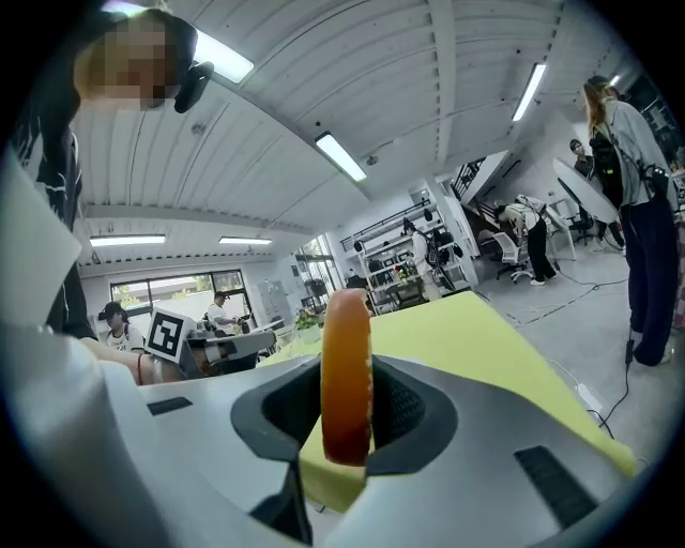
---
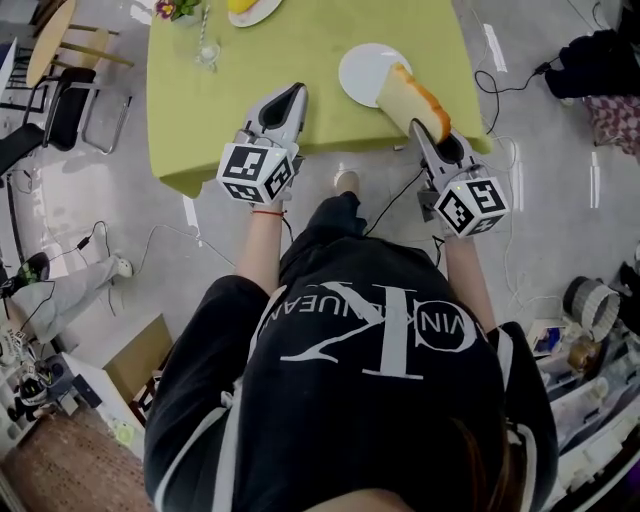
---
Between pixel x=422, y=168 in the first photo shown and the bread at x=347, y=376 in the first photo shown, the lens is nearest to the bread at x=347, y=376 in the first photo shown.
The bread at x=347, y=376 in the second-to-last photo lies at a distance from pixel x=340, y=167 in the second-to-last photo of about 2.90 meters.
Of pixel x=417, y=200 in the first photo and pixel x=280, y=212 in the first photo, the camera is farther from pixel x=417, y=200 in the first photo.
